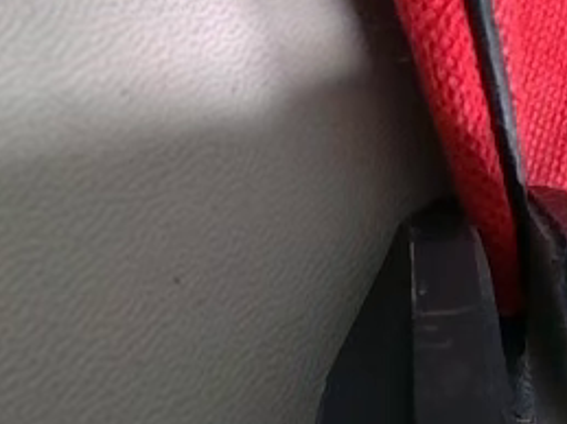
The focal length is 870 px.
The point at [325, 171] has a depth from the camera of 9 cm.
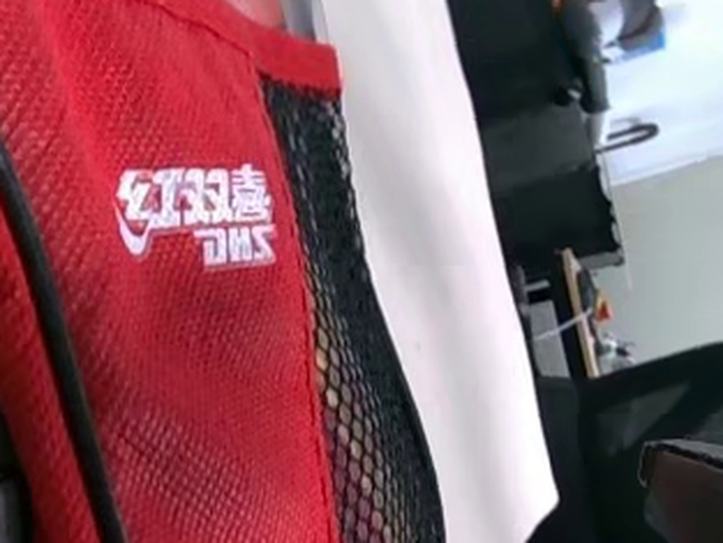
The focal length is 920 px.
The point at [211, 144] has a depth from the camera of 14 cm.
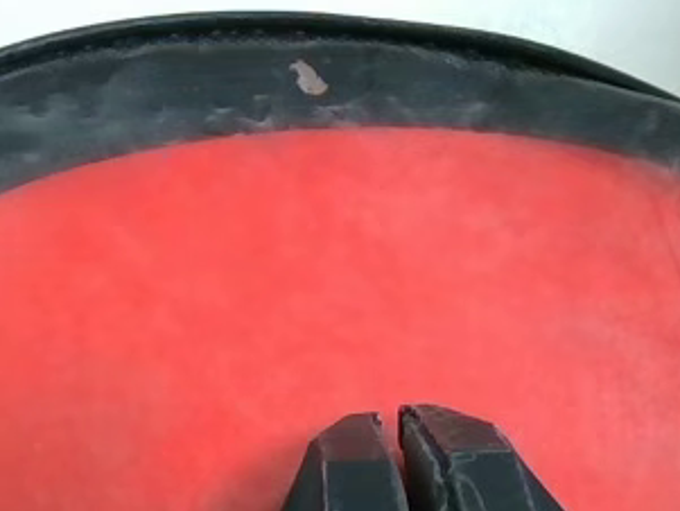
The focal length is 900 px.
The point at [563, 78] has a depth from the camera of 14 cm.
